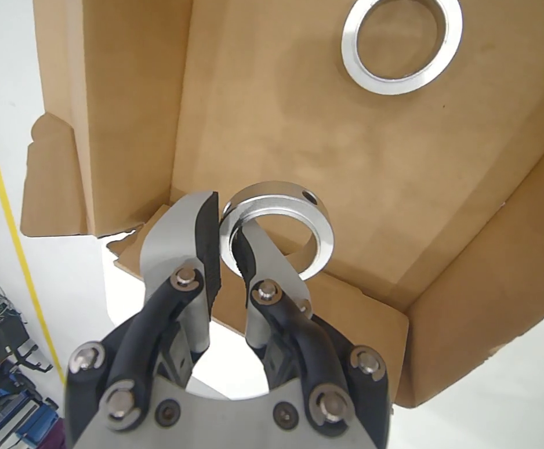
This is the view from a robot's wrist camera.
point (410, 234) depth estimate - 18.0 cm
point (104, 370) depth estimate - 6.5 cm
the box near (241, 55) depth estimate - 15.7 cm
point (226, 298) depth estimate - 18.4 cm
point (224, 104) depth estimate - 17.4 cm
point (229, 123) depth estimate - 17.9 cm
